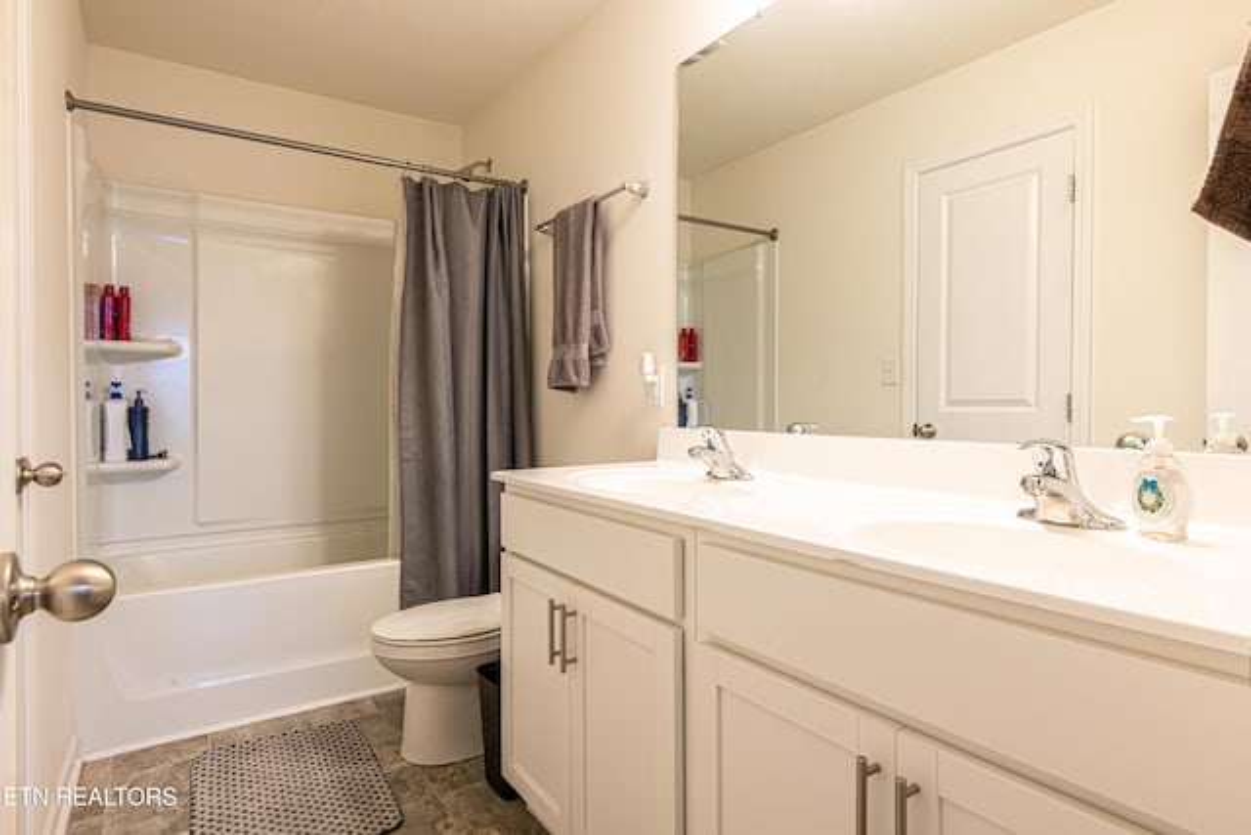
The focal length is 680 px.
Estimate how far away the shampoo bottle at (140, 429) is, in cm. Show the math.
Edges: (138, 389), (139, 460)
Real size ≈ 27.1 cm
Size in the image = √((139 − 138)² + (460 − 389)²) = 71 px
Distance from the camera = focal length × real size / size in the image = 680 × 27.1 / 71 = 259.5 cm
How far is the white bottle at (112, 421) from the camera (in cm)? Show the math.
Edges: (114, 380), (114, 463)
Real size ≈ 30.5 cm
Size in the image = 463 − 380 = 83 px
Distance from the camera = focal length × real size / size in the image = 680 × 30.5 / 83 = 249.9 cm
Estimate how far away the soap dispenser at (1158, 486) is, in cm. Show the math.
Edges: (1162, 415), (1162, 541)
Real size ≈ 17.1 cm
Size in the image = 541 − 415 = 126 px
Distance from the camera = focal length × real size / size in the image = 680 × 17.1 / 126 = 92.3 cm
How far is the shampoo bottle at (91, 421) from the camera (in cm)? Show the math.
Edges: (91, 381), (94, 462)
Real size ≈ 28.0 cm
Size in the image = √((94 − 91)² + (462 − 381)²) = 81 px
Distance from the camera = focal length × real size / size in the image = 680 × 28.0 / 81 = 235.1 cm
